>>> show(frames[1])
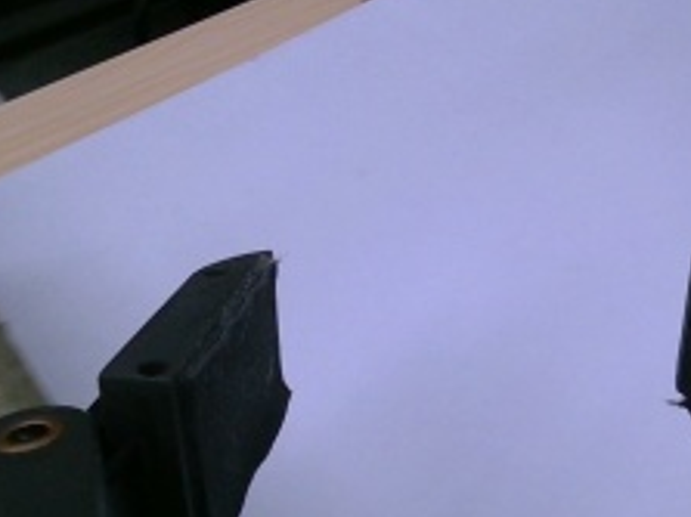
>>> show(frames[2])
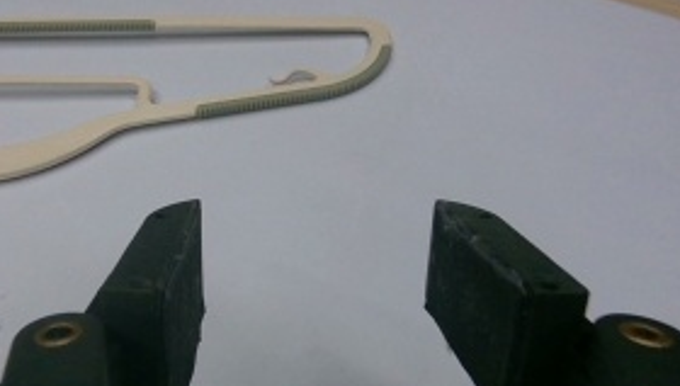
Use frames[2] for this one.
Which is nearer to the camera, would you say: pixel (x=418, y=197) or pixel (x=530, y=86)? Pixel (x=418, y=197).
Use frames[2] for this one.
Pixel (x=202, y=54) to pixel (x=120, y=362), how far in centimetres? 24.6 centimetres.
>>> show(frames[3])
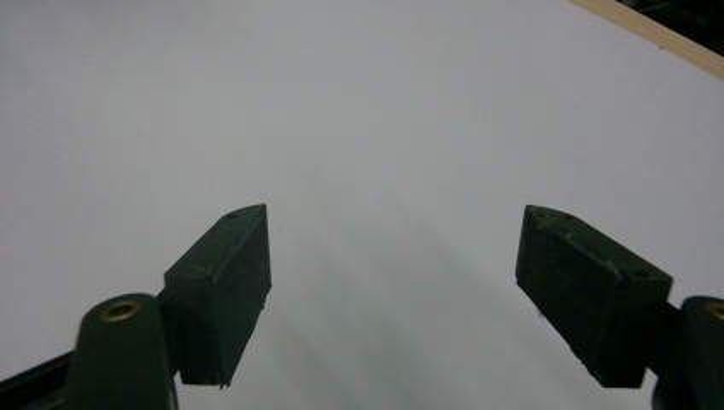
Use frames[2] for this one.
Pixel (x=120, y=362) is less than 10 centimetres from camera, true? Yes.
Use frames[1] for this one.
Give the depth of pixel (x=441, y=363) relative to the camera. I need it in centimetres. 30.1 centimetres.
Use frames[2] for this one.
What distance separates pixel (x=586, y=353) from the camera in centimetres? 7.4 centimetres.
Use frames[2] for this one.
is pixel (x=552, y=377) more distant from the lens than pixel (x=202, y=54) No.
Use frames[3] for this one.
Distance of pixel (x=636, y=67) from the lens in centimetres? 31.2 centimetres.
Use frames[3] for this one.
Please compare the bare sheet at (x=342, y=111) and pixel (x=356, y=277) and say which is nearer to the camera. Pixel (x=356, y=277).
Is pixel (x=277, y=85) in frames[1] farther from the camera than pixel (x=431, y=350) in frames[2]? Yes.
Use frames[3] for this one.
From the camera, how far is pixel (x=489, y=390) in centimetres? 17.2 centimetres.
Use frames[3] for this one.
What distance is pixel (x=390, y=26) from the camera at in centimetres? 31.3 centimetres.
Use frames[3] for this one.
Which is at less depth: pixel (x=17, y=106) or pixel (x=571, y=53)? Pixel (x=17, y=106).
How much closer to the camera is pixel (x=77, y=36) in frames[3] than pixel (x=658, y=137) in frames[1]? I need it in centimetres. 12.6 centimetres.
